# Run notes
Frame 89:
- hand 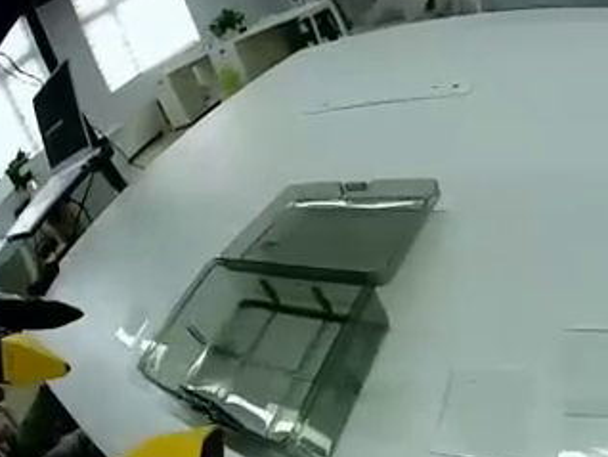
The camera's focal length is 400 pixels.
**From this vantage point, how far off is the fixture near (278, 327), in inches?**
12.3 inches

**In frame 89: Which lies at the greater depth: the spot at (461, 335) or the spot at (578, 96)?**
the spot at (578, 96)

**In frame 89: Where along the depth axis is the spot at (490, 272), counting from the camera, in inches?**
10.1 inches

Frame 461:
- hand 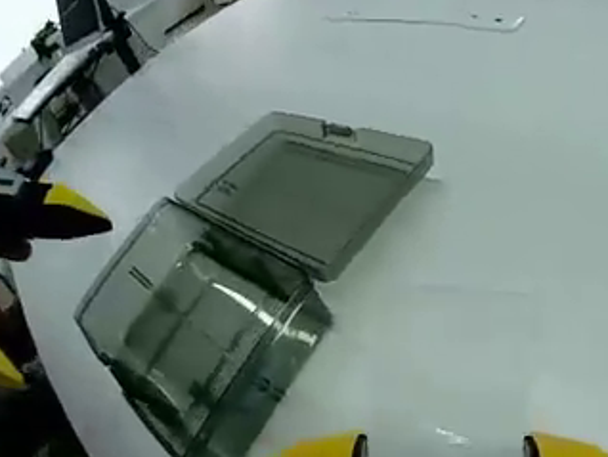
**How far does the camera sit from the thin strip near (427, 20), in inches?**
18.4 inches

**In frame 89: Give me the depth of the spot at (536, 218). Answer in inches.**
10.8 inches

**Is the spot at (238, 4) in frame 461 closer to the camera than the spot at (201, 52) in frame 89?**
yep

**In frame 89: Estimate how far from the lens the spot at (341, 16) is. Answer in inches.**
89.4 inches

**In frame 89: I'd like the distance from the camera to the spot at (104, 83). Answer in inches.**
170.1 inches

